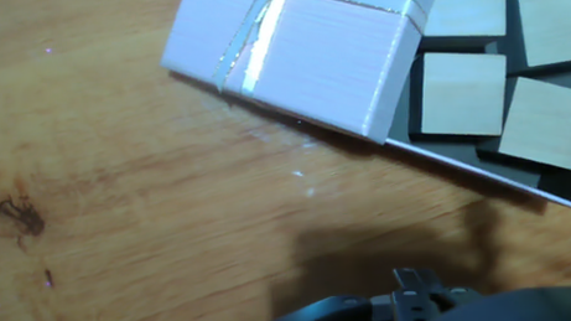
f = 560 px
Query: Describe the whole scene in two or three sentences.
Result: A pale lavender box with a shiny ribbon rests at the top of a wooden surface, next to a dark tray holding light wooden blocks. The wood has a visible grain and a dark knot at the left. Part of a dark gripper shows at the bottom edge, with its shadow falling on the wood.
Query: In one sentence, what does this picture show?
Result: It shows a wooden surface with a ribboned pale box and a tray of light wooden blocks, seen from just above a dark gripper.
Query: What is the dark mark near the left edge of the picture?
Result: A knot in the wood
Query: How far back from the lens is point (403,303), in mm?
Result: About 129 millimetres from the camera.
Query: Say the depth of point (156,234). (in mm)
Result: Roughly 398 millimetres.
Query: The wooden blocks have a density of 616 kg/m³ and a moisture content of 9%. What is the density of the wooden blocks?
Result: The wooden blocks have a density of 616 kg/m³.
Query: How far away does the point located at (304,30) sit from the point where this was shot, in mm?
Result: I'd say 314 millimetres.
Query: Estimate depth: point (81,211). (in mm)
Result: Depth: 398 millimetres.
